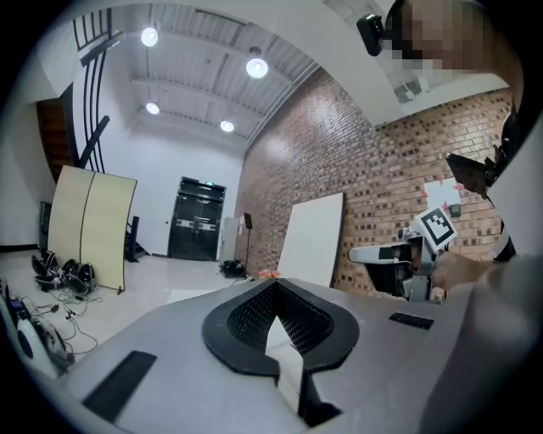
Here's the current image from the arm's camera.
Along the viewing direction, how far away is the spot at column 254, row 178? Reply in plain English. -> Roughly 4.18 m.
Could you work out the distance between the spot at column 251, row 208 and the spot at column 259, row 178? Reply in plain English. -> Roughly 0.95 m.
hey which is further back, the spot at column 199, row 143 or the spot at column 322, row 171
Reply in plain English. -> Farther: the spot at column 199, row 143
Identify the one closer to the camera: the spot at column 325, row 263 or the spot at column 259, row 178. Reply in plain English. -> The spot at column 325, row 263, by the look of it.
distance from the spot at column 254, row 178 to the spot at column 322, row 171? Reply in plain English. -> My estimate is 2.86 m.
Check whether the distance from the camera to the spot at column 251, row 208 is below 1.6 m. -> No
